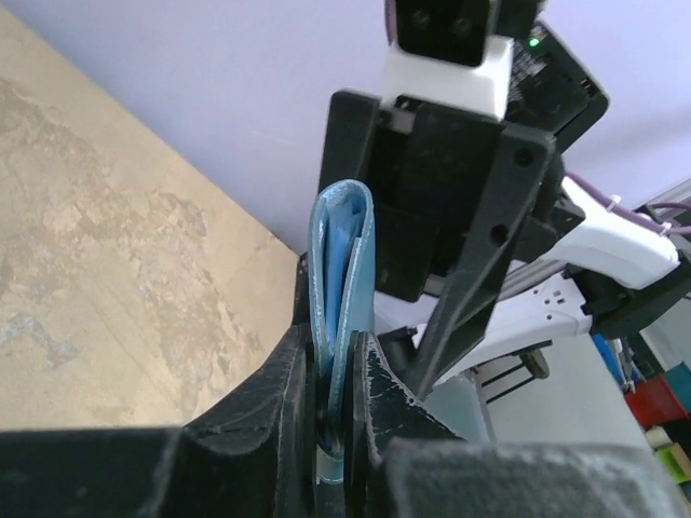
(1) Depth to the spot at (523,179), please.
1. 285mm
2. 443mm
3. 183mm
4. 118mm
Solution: 3.
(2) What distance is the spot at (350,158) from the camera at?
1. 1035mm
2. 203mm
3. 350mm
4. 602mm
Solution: 2.
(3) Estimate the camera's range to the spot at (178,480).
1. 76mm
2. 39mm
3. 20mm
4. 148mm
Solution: 2.
